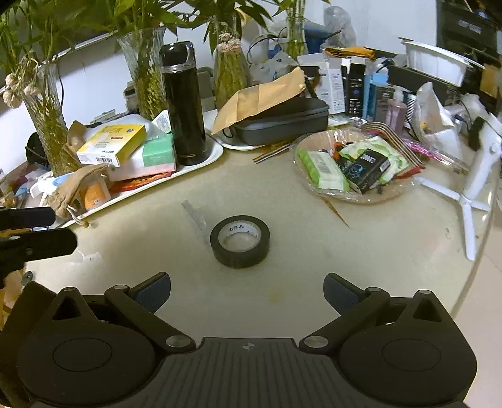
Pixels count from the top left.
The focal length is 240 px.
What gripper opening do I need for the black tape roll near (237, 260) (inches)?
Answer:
2.8 inches
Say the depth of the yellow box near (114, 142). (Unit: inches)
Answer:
14.0 inches
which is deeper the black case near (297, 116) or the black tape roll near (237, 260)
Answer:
the black case
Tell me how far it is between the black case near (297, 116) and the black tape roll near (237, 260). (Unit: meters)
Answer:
0.313 meters
